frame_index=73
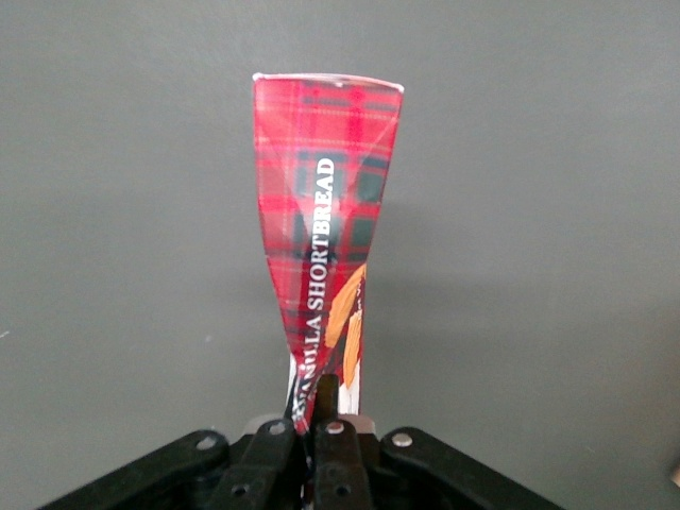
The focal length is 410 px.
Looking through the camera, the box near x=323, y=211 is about 0.109m away.
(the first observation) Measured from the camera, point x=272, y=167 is 0.109m away.
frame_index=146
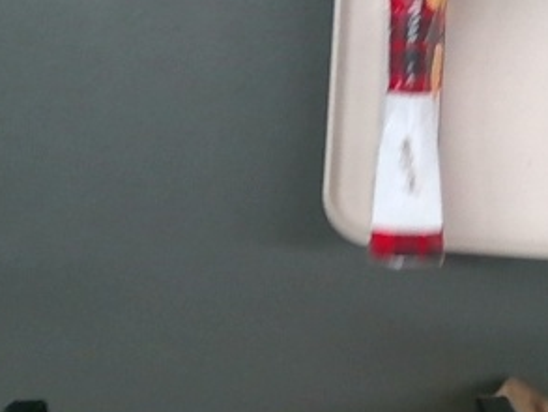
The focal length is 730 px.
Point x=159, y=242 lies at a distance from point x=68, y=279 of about 0.074m.
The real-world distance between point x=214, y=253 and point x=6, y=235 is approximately 0.151m.
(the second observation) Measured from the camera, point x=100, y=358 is 0.541m away.
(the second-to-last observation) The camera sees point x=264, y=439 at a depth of 0.112m.
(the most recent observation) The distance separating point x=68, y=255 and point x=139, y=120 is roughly 0.112m.
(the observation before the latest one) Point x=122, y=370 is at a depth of 0.451m.
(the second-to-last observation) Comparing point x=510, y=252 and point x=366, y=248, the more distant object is point x=510, y=252.
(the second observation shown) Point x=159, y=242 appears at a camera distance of 0.517m.
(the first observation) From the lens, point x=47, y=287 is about 0.423m away.
